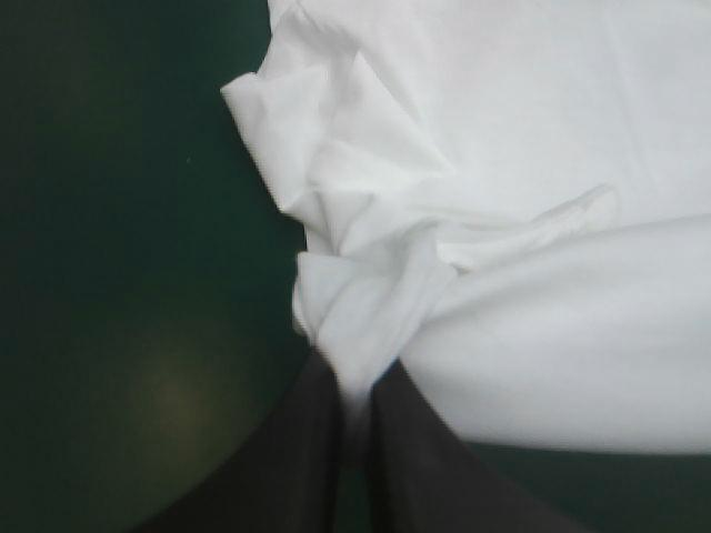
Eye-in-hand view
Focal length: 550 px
In the real scene, the surface at column 64, row 34 and the surface at column 252, row 471 are separated by 0.267m, point to point.
From where the picture was taken, the surface at column 524, row 499 is about 0.065m away.
The surface at column 64, row 34 sits 0.268m from the camera.
Between the surface at column 306, row 379 and the surface at column 268, row 22, the nearer to the camera turns out to be the surface at column 306, row 379.
The estimated depth of the surface at column 426, row 430 from the camera is 0.082m.
The offset in depth of the surface at column 322, row 349 relative to the surface at column 252, row 471 is 0.041m.
